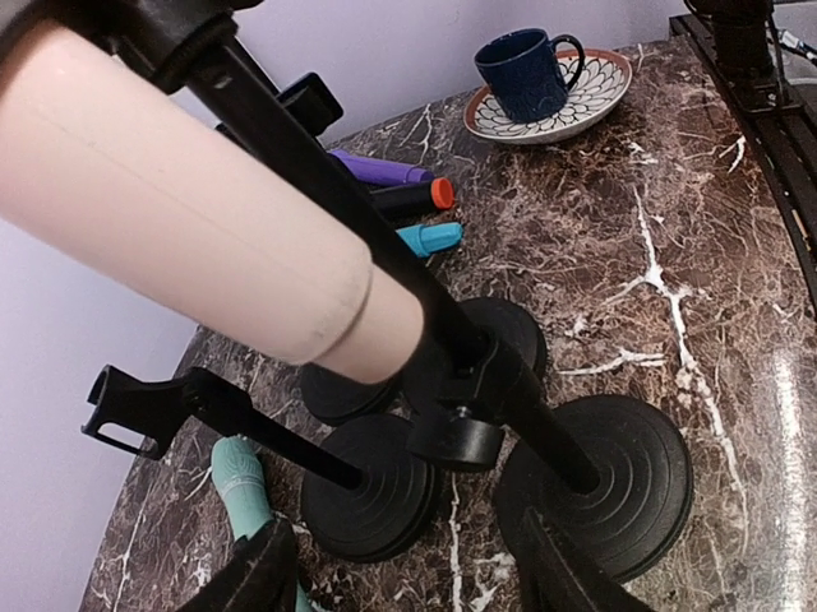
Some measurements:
Prompt: Is it wrong to say the teal microphone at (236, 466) isn't to the left of the blue cup?
Response: Yes

Prompt: After rotating the frame by 180°, which direction from the teal microphone, right or left, would you look to find the blue cup?
Response: Left

Prompt: Which of the blue cup or the teal microphone has the larger y coordinate if y increases upward in the image?
Response: The blue cup

